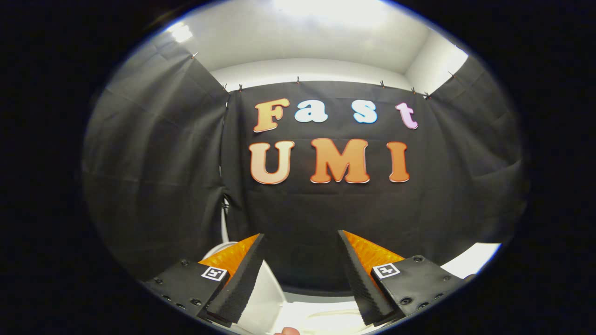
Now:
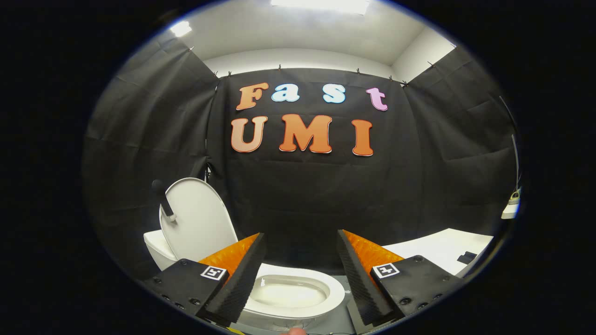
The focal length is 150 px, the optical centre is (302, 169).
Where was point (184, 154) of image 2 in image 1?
[195, 185]
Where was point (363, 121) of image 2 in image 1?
[398, 143]
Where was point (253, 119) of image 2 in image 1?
[276, 144]
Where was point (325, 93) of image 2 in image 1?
[355, 111]
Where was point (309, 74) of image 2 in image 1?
[333, 88]
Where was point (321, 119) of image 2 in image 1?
[356, 144]
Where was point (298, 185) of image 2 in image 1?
[333, 220]
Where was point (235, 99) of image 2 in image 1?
[251, 119]
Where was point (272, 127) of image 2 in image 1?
[300, 154]
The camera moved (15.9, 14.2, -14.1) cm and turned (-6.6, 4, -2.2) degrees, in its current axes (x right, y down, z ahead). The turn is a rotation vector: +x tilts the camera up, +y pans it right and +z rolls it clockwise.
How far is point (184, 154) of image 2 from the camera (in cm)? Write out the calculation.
In image 1: (195, 185)
Lens distortion: too large to triangulate
Depth: about 89.6 cm
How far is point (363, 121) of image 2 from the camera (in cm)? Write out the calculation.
In image 1: (398, 143)
Lens distortion: too large to triangulate
Depth: about 108.8 cm
